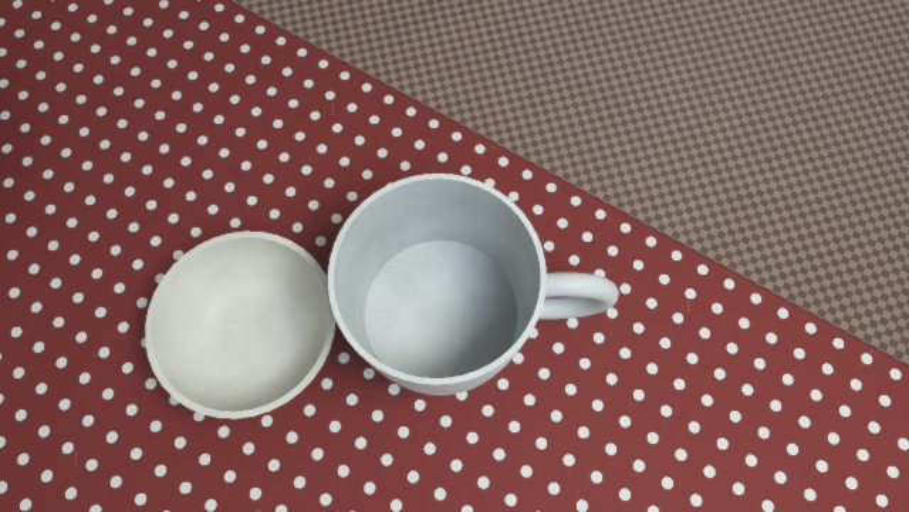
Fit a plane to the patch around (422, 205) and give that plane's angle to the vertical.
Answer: 2 degrees
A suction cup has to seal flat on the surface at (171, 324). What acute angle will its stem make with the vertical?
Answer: 63 degrees
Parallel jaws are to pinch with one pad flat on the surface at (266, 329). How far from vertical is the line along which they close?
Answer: 0 degrees
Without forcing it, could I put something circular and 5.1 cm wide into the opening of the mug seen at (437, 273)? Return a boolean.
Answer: True
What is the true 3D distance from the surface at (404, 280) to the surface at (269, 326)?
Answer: 7.0 cm
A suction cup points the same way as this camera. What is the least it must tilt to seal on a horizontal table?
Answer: 17 degrees
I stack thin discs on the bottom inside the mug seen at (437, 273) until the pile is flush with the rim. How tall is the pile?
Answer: 7.0 cm
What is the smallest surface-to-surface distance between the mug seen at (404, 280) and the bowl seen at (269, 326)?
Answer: 0.6 cm
